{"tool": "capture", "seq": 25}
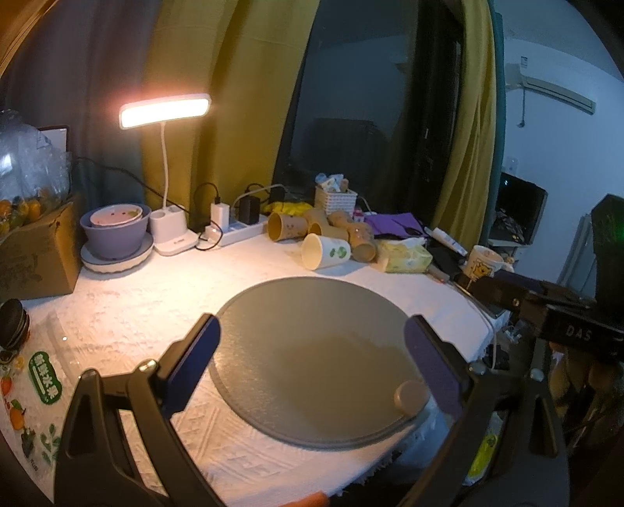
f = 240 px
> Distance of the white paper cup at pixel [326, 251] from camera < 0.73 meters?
yes
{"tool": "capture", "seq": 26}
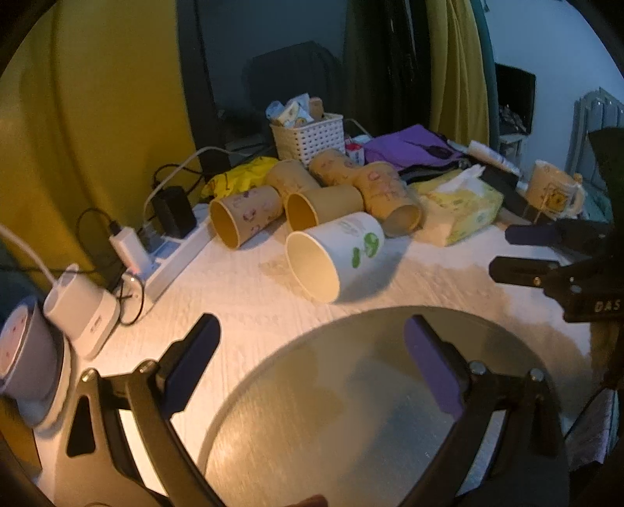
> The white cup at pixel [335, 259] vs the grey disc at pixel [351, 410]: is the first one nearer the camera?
no
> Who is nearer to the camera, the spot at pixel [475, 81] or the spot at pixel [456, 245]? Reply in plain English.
the spot at pixel [456, 245]
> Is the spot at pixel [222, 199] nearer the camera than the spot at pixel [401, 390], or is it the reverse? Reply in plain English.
Going with the spot at pixel [401, 390].
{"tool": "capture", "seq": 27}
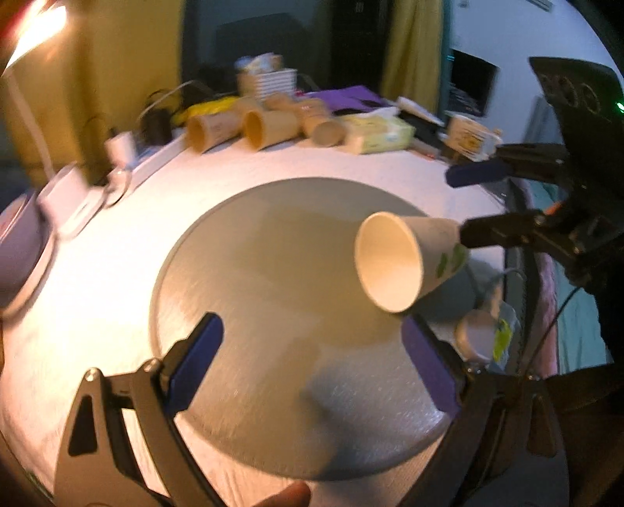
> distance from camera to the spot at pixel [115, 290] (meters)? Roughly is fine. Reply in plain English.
It's 0.18 meters away.
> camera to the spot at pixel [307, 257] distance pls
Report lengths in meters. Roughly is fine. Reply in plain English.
Roughly 0.22 meters.
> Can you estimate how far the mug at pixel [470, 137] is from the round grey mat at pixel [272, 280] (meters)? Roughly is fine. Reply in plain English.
About 0.49 meters, straight-line.
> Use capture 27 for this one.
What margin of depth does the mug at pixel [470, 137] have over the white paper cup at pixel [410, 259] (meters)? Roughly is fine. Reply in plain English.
0.23 meters more distance.
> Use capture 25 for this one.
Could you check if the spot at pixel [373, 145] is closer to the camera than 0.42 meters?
no
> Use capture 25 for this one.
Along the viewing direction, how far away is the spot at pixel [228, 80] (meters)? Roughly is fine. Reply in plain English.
The camera is 0.40 meters from the spot at pixel [228, 80].
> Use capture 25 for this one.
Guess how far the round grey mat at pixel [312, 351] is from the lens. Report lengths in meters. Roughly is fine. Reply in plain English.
It's 0.30 meters away.
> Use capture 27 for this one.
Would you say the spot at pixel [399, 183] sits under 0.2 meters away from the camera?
no
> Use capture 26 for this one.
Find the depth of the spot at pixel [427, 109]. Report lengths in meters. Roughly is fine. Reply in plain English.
Its depth is about 0.79 meters.
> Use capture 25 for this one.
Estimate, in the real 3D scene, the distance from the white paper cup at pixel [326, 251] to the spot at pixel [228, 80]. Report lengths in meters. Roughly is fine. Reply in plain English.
roughly 0.44 meters
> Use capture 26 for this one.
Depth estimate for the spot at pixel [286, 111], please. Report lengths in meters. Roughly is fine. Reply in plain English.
That's 0.33 meters.
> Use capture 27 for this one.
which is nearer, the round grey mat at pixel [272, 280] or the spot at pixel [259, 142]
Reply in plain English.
The round grey mat at pixel [272, 280] is nearer the lens.
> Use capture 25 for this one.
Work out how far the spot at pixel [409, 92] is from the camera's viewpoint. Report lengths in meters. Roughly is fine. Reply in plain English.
Depth: 0.97 meters.
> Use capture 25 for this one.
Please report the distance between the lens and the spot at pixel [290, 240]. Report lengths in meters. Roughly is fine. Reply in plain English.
It's 0.62 meters away.
